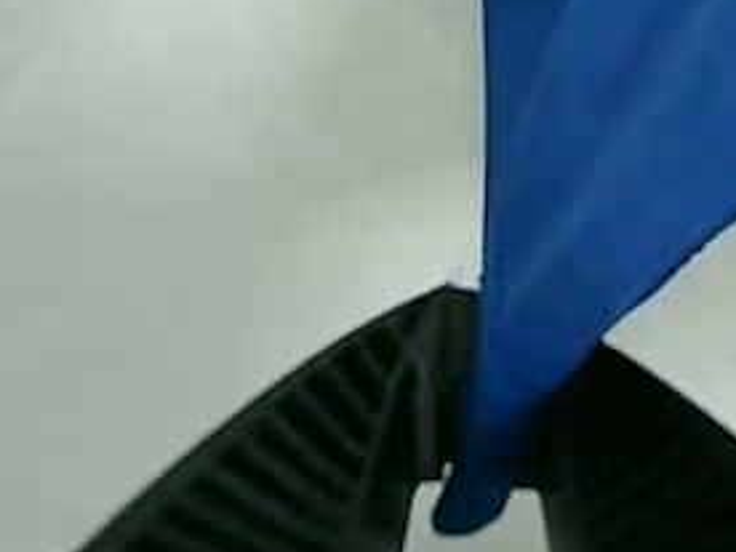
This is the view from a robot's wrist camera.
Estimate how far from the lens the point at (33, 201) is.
It's roughly 0.22 metres from the lens.
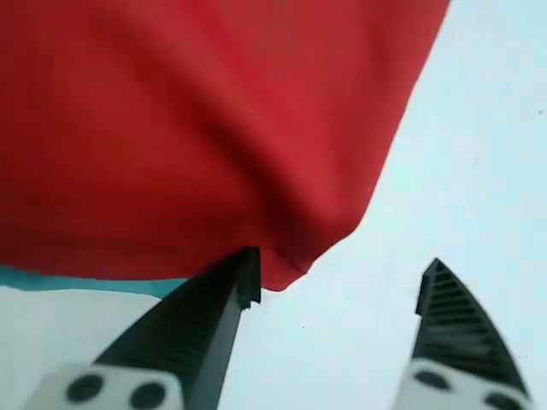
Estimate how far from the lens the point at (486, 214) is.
It's roughly 0.22 metres from the lens.
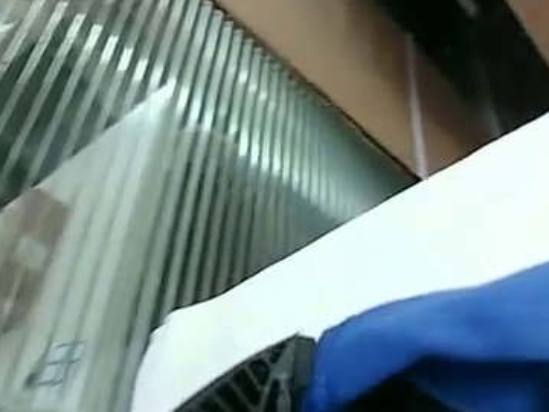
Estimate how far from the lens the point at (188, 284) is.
It's roughly 0.86 metres from the lens.
